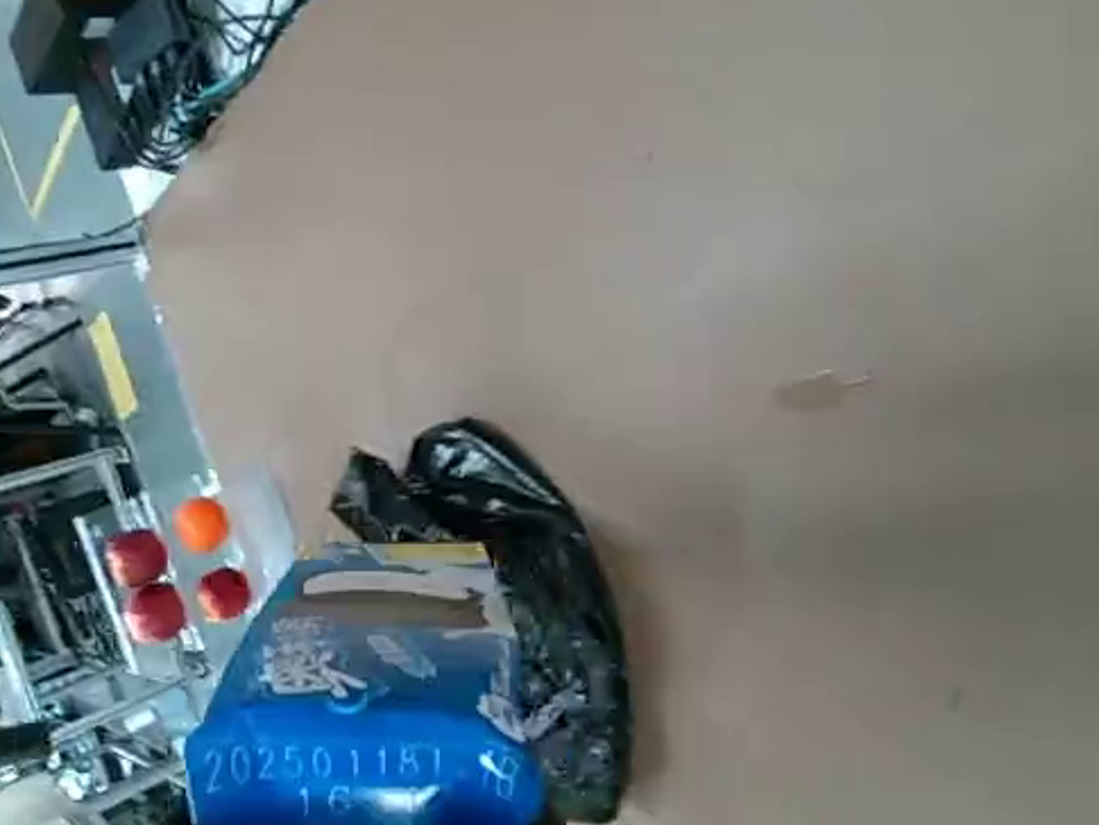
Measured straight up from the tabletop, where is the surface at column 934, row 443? 0.0 in
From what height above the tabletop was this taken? 20.3 in
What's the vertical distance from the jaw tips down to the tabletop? 17.8 in
